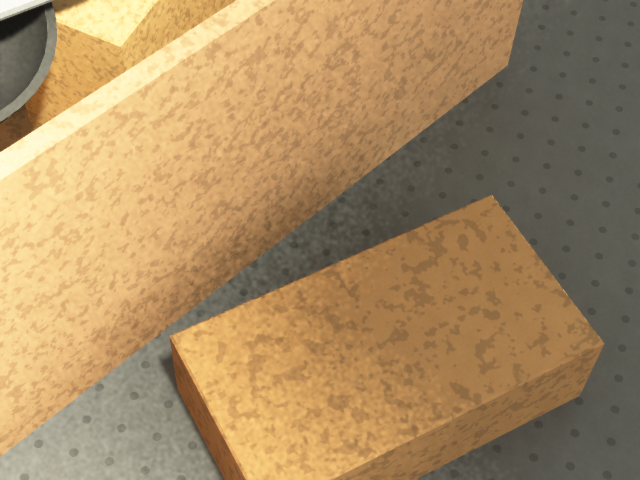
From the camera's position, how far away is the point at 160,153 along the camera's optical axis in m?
0.328

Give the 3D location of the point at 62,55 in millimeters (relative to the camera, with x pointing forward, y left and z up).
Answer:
(396, 87, 62)

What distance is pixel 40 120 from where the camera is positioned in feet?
1.431

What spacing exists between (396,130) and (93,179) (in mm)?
152

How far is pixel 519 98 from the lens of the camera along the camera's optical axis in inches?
18.20

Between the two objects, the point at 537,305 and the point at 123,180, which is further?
the point at 537,305

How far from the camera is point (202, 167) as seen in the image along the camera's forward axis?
0.349 m

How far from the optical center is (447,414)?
345 millimetres

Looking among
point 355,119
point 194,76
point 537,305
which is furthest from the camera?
point 355,119

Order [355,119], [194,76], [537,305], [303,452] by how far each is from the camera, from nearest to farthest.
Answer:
[194,76] < [303,452] < [537,305] < [355,119]

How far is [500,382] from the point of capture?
0.351 metres

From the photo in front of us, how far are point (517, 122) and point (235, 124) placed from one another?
148mm

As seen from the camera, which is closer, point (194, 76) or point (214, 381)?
point (194, 76)

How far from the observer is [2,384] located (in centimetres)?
34.5

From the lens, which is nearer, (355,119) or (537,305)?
(537,305)

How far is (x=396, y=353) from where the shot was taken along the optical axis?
1.166 feet

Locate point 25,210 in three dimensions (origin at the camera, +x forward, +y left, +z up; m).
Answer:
(0.299, 0.075, 0.007)

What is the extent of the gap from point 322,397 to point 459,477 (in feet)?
0.192

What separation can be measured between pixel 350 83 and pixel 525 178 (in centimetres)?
9.2

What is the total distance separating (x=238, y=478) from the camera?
0.343 meters

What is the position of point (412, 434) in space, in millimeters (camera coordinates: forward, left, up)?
(341, -27, -56)

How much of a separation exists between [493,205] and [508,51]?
0.100 m

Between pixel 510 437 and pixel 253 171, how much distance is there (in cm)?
11.9
